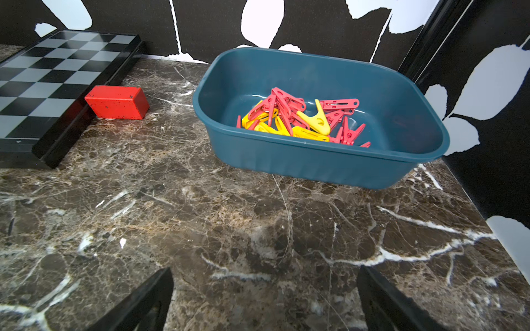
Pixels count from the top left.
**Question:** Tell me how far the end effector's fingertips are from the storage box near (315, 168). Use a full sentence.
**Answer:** Distance from the claw tips to the storage box is estimated at 122 millimeters.

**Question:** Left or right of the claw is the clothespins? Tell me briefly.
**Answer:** Measured against the claw, the clothespins lie right.

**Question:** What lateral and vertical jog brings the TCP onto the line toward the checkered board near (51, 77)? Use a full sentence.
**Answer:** The end effector points straight at the checkered board after shifting 279 millimeters to the left and 80 millimeters up.

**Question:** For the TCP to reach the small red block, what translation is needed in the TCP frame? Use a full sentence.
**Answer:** The displacement from the fingertips to the small red block in the end-effector frame is 183 millimeters to the left, 56 millimeters up and 181 millimeters forward.

